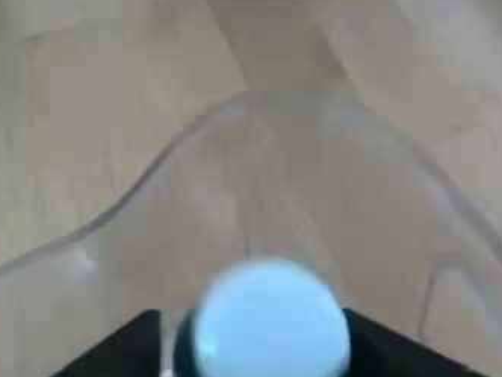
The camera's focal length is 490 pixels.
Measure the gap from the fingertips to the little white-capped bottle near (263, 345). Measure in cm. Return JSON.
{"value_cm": 2.6}

